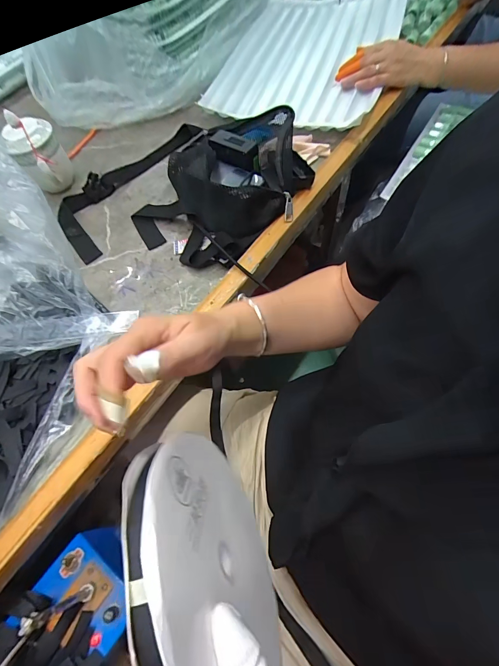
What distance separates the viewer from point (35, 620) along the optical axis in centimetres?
29.7

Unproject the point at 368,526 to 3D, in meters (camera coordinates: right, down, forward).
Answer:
(0.086, 0.139, 0.238)

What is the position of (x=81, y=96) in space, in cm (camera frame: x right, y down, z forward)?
(-31.2, -44.2, 60.6)

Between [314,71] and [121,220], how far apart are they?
498 mm

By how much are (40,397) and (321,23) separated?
3.263ft

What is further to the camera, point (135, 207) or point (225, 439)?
point (135, 207)

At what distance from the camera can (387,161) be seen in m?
0.842

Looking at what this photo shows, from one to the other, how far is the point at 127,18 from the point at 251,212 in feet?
1.464

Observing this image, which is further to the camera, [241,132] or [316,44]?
[316,44]

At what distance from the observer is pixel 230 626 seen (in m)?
0.193

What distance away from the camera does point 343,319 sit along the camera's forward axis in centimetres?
36.8

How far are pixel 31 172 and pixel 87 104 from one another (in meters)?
0.194

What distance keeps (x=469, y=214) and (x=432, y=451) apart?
0.438 feet

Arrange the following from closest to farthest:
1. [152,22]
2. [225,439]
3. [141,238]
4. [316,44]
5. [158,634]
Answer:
[158,634]
[225,439]
[141,238]
[152,22]
[316,44]

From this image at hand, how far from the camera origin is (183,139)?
626mm

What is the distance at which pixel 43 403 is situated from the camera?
0.417 metres

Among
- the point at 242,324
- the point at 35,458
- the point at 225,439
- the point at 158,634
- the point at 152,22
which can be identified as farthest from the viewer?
the point at 152,22

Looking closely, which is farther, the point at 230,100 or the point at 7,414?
the point at 230,100

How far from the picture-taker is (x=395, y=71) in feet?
1.898

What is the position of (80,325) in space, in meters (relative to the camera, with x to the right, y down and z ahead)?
(-0.235, -0.011, 0.458)

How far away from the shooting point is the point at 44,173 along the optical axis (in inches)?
20.68

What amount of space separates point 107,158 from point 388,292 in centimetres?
58.9

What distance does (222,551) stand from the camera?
0.252 meters
